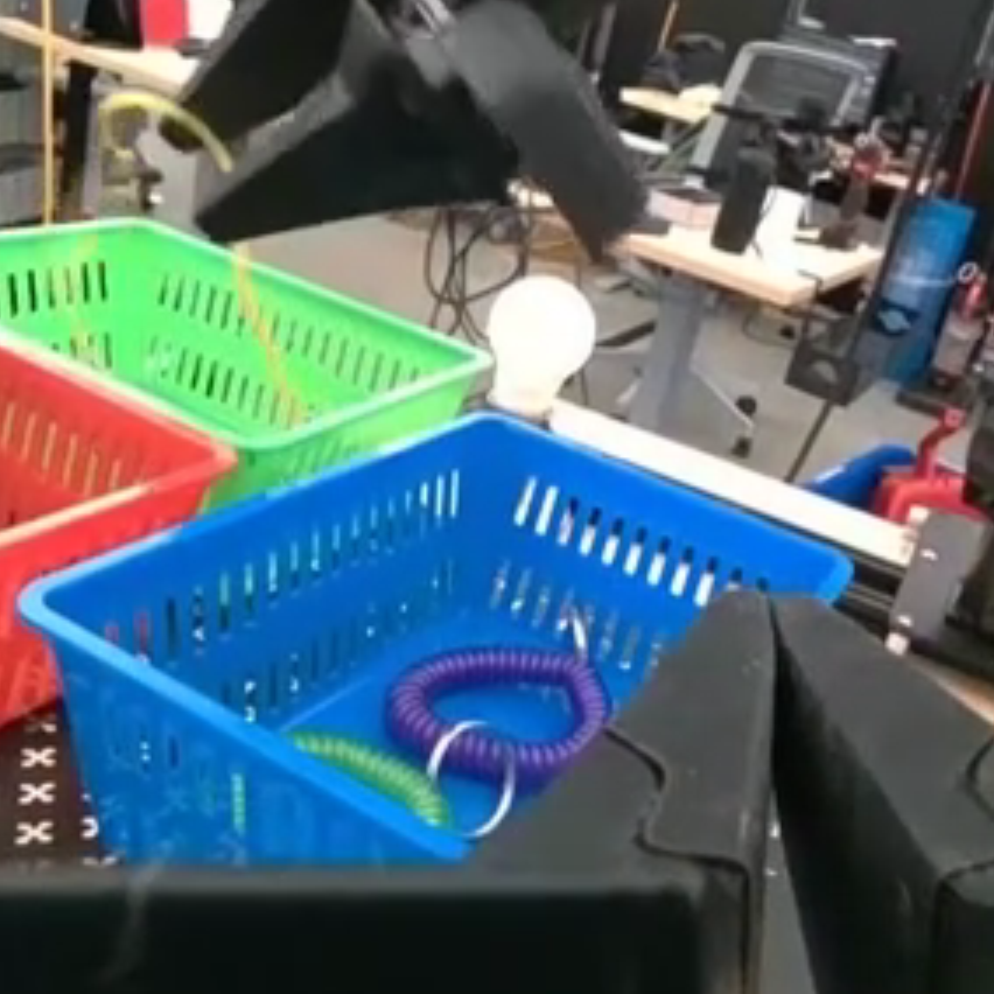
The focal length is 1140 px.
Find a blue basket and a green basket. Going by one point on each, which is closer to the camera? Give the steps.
Blue basket: pixel (243, 631), depth ≈ 24.0 cm
Green basket: pixel (110, 288), depth ≈ 39.1 cm
Compare the depths: 24.0 < 39.1
Closer to the camera: blue basket
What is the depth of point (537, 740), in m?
0.268
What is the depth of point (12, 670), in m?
0.227
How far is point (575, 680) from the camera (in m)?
0.284
